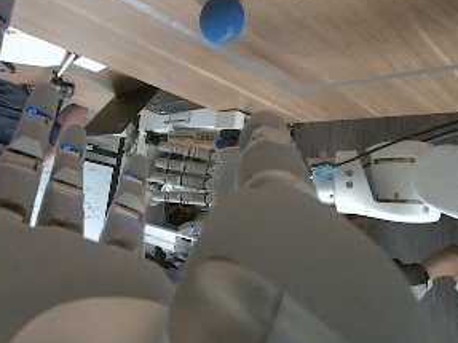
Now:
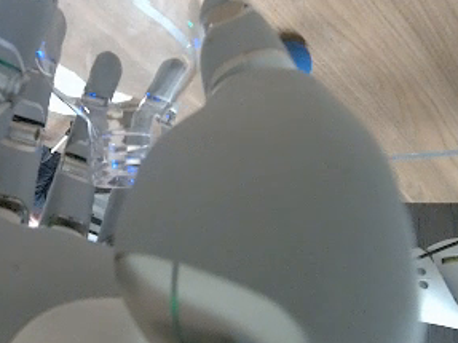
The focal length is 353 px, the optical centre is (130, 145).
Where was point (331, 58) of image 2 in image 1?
[265, 4]
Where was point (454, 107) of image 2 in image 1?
[392, 37]
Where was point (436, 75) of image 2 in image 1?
[367, 12]
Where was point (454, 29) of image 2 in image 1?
out of view
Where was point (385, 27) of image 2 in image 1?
out of view
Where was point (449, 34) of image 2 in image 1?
out of view
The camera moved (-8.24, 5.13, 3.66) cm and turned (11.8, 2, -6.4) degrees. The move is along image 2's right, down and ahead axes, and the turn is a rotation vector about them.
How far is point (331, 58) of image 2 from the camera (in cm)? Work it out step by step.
Same point in image 1: (265, 4)
Lens distortion: small, but non-square pixels can throw off triangulation
Depth by eye ≈ 44.7 cm
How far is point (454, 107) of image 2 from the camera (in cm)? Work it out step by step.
Same point in image 1: (392, 37)
Lens distortion: small, but non-square pixels can throw off triangulation
Depth by eye ≈ 46.1 cm
